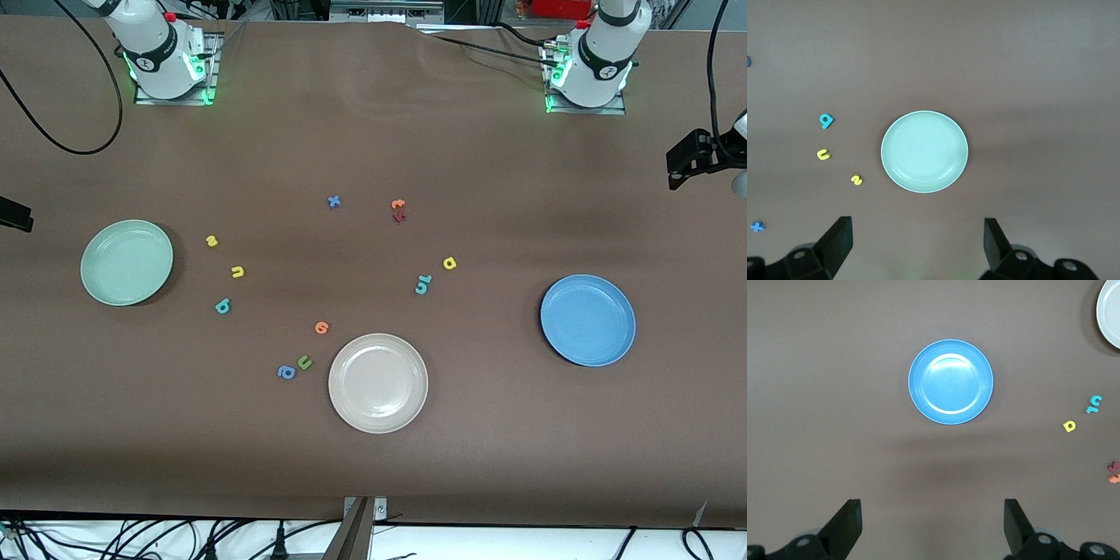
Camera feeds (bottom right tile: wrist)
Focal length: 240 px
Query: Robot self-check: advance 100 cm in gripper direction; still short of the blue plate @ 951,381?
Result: no
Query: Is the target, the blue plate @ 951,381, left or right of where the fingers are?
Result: right
